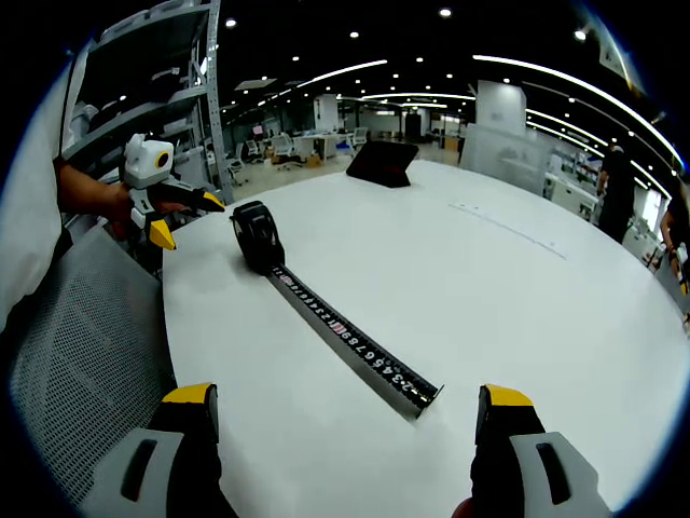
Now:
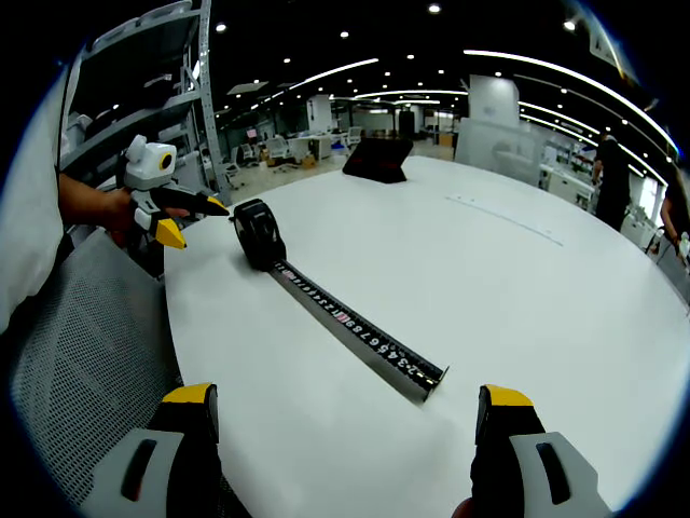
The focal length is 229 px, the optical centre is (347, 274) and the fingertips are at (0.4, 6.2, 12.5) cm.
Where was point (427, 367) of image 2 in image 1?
[422, 384]
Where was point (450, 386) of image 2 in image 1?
[444, 404]
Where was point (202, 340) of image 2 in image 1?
[197, 342]
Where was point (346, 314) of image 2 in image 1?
[342, 325]
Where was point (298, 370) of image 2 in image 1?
[291, 379]
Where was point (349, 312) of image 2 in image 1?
[346, 323]
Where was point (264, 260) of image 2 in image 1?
[262, 264]
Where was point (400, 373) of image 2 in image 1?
[394, 390]
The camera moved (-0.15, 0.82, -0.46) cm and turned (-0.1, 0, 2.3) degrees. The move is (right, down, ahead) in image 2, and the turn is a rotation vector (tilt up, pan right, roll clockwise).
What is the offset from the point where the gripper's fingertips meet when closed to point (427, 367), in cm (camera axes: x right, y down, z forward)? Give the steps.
Same point in image 1: (422, 384)
Lens distortion: too large to triangulate
Depth by eye ≈ 14.8 cm
Right of the camera ≈ 5.8 cm
Down from the camera ≈ 6.7 cm
Offset = (right, down, depth) - fingertips = (5.8, 6.7, 14.8) - (0.4, 6.2, 12.5) = (5.4, 0.5, 2.3) cm
Between the fingers? no
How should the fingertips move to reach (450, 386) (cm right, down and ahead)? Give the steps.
Same point in image 1: (444, 404)
Lens distortion: too large to triangulate
Depth by eye ≈ 14.8 cm
Right of the camera ≈ 7.9 cm
Down from the camera ≈ 8.7 cm
Offset = (right, down, depth) - fingertips = (7.9, 8.7, 14.8) - (0.4, 6.2, 12.5) = (7.5, 2.5, 2.3) cm
Between the fingers? no
